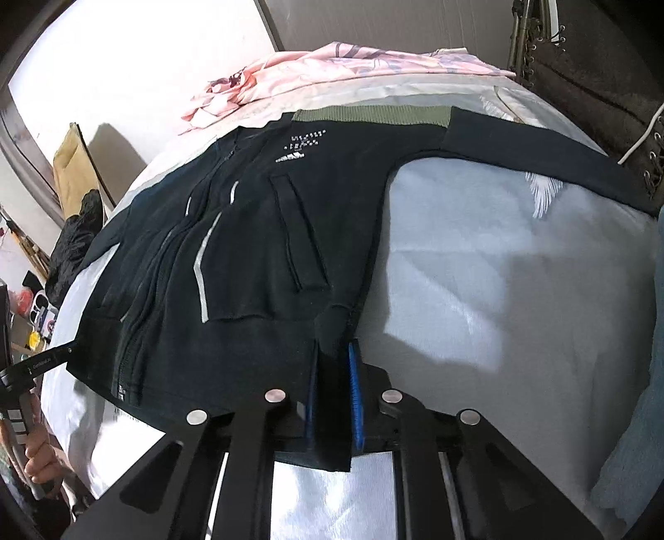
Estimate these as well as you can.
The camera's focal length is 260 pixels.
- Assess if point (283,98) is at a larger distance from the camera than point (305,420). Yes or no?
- Yes.
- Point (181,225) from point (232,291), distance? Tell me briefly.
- Somewhere around 14.4 centimeters.
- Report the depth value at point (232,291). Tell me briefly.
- 17.1 centimeters.
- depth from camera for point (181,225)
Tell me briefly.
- The camera is 24.7 centimeters from point (181,225).
